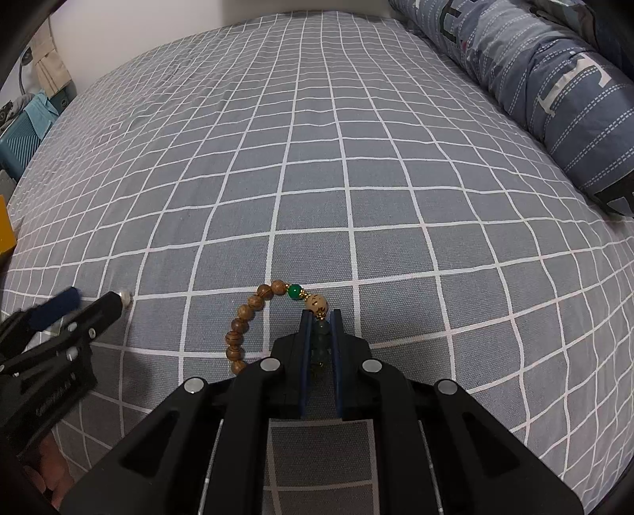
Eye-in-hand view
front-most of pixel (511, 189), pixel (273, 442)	pixel (273, 442)
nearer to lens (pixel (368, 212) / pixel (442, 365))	pixel (442, 365)
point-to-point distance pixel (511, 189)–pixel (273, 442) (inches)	11
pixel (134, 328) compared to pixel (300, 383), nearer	pixel (300, 383)
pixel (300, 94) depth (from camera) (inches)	11
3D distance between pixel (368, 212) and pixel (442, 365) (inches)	4
